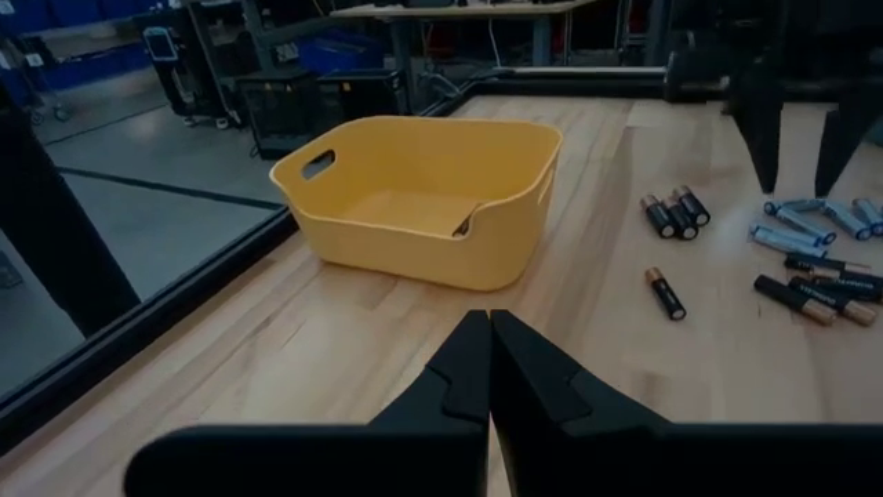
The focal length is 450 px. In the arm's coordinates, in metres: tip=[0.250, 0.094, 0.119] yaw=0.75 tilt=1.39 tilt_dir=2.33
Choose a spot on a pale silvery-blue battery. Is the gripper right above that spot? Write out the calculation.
Pale silvery-blue battery: pixel (838, 213)
Going straight down, the gripper lands: below the image
Error right in the image ≈ 0.282 m
Error up in the image ≈ 0.220 m
Image right, in the arm's axes = (cos(yaw), sin(yaw)) = (cos(0.75), sin(0.75)) = (0.732, 0.682)
Image up, in the arm's axes = (-sin(yaw), cos(yaw)) = (-0.682, 0.732)
Move = error right * image right + error up * image up = 0.282 * (0.732, 0.682) + 0.220 * (-0.682, 0.732) = (0.056, 0.353) m
Target = tip + move = (0.250, 0.094) + (0.056, 0.353) = (0.306, 0.447) m
Length of the move = sqrt(0.056^2 + 0.353^2) = 0.357 m
Lined up (within 0.02 m)? 0.357 >= 0.02, so no
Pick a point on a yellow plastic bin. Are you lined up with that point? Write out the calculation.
Yellow plastic bin: pixel (418, 192)
Going straight down, the gripper lands: below the image
Error right in the image ≈ -0.043 m
Error up in the image ≈ 0.316 m
Image right, in the arm's axes = (cos(yaw), sin(yaw)) = (cos(0.75), sin(0.75)) = (0.732, 0.682)
Image up, in the arm's axes = (-sin(yaw), cos(yaw)) = (-0.682, 0.732)
Move = error right * image right + error up * image up = -0.043 * (0.732, 0.682) + 0.316 * (-0.682, 0.732) = (-0.247, 0.202) m
Target = tip + move = (0.250, 0.094) + (-0.247, 0.202) = (0.003, 0.296) m
Length of the move = sqrt((-0.247)^2 + 0.202^2) = 0.319 m
Lined up (within 0.02 m)? 0.319 >= 0.02, so no
